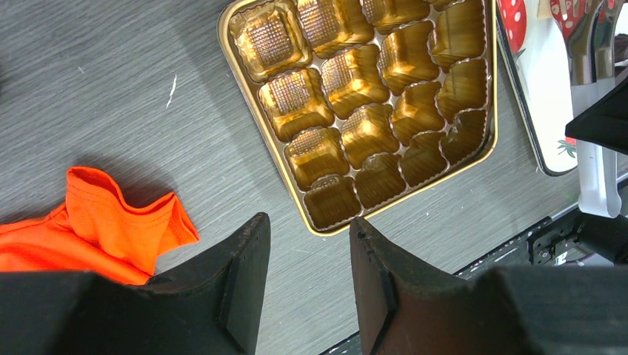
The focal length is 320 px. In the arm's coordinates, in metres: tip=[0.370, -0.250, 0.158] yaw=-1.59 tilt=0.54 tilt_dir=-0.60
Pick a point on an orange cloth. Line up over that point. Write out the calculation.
Orange cloth: pixel (101, 236)
Spot straight below the gripper: (271, 156)
Offset right in the image ≈ -0.129 m
Offset up in the image ≈ -0.063 m
Image right, in the arm's axes = (cos(yaw), sin(yaw)) = (cos(-1.59), sin(-1.59)) = (-0.019, -1.000)
Image up, in the arm's axes = (-sin(yaw), cos(yaw)) = (1.000, -0.019)
Move = offset right × image right + offset up × image up = -0.129 × (-0.019, -1.000) + (-0.063) × (1.000, -0.019) = (-0.061, 0.130) m
Goal = tip + move = (0.370, -0.250) + (-0.061, 0.130) = (0.309, -0.120) m
Distance to move = √((-0.061)² + 0.130²) = 0.144 m
Already lined up (within 0.02 m)? 0.144 ≥ 0.02, so no
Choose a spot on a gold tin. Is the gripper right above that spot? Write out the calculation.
Gold tin: pixel (365, 77)
Spot straight below the gripper: (271, 156)
Offset right in the image ≈ 0.082 m
Offset up in the image ≈ 0.048 m
Image right, in the arm's axes = (cos(yaw), sin(yaw)) = (cos(-1.59), sin(-1.59)) = (-0.019, -1.000)
Image up, in the arm's axes = (-sin(yaw), cos(yaw)) = (1.000, -0.019)
Move = offset right × image right + offset up × image up = 0.082 × (-0.019, -1.000) + 0.048 × (1.000, -0.019) = (0.046, -0.083) m
Goal = tip + move = (0.370, -0.250) + (0.046, -0.083) = (0.416, -0.333) m
Distance to move = √(0.046² + (-0.083)²) = 0.095 m
Lined up (within 0.02 m)? 0.095 ≥ 0.02, so no
